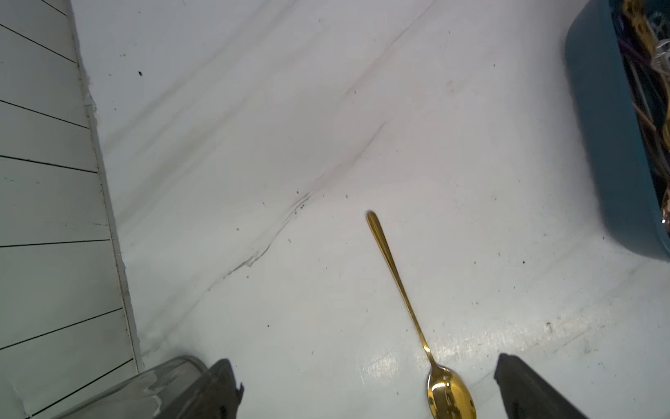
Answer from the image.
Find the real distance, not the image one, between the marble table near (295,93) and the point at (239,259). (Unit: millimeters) About 170 mm.
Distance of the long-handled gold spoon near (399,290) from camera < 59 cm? Yes
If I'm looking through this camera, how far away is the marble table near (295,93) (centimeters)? Somewhere near 28.7 cm.
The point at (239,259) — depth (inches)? It's roughly 11.5 in from the lens.
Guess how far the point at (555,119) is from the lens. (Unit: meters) The depth is 0.246 m.
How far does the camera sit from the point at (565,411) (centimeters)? It's roughly 6.2 cm from the lens.
